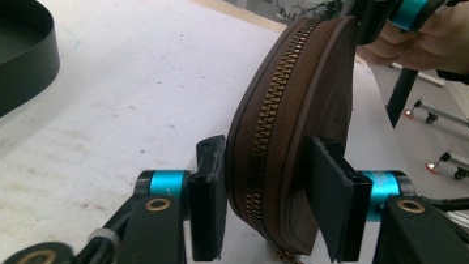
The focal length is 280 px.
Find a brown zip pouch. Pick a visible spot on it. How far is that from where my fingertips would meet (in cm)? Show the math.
Where the fingertips would meet: at (266, 175), depth: about 11.4 cm
Brown zip pouch: at (294, 107), depth: about 8.9 cm
Forward = object depth - fingertip depth = 8.9 - 11.4 = -2.5 cm
Right of the fingertips: about 0.7 cm
Down from the fingertips: about -2.3 cm
Distance = sqrt(forward^2 + right^2 + down^2) = sqrt((-2.5)^2 + 0.7^2 + (-2.3)^2) = 3.5 cm
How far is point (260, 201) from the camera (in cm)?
9.4
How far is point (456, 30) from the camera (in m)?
0.20
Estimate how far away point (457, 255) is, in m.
0.06
